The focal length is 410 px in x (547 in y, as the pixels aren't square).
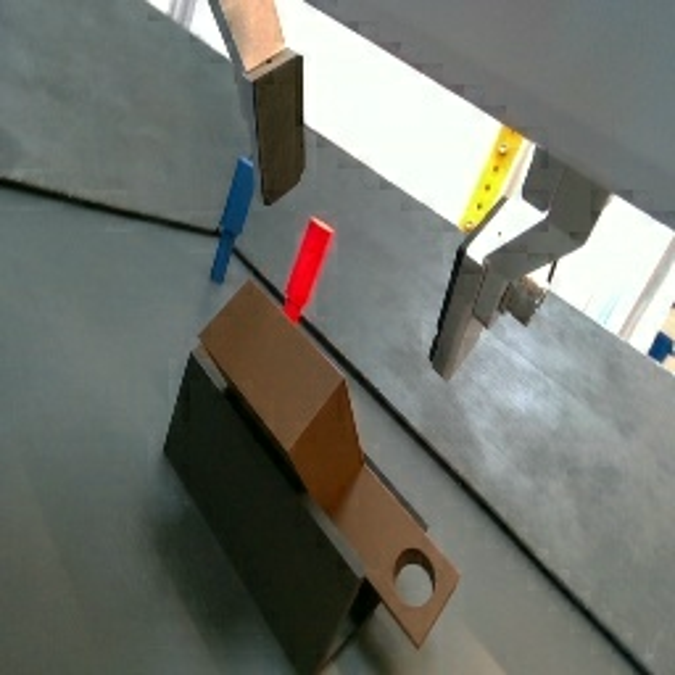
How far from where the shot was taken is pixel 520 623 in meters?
0.269

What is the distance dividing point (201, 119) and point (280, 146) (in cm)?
44.4

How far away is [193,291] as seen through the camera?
394 millimetres

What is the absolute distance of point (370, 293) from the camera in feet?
1.538

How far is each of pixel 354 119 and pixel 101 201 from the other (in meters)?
0.441

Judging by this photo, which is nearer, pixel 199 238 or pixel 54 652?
pixel 54 652

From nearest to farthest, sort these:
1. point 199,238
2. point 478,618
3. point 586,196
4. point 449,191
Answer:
point 586,196 < point 478,618 < point 199,238 < point 449,191

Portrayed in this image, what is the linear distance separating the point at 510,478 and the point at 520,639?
0.393ft

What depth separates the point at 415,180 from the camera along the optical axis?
2.236 ft

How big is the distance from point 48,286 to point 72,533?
0.567 ft

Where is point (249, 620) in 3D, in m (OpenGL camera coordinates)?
(-0.035, -0.092, -0.179)

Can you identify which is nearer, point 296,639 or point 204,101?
point 296,639

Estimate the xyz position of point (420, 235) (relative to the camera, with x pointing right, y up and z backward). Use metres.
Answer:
(0.109, 0.094, -0.494)

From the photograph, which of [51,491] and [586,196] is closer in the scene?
[586,196]

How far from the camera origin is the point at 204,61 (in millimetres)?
546

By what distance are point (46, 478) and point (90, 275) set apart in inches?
6.99

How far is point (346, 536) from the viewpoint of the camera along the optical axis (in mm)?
200

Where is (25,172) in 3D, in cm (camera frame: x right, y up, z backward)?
(-27.3, 11.3, -36.6)

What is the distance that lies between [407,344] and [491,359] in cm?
8.4

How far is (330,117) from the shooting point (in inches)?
29.29

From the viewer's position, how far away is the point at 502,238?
0.328ft

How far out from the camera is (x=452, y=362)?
120 mm

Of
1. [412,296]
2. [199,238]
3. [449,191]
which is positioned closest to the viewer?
[412,296]
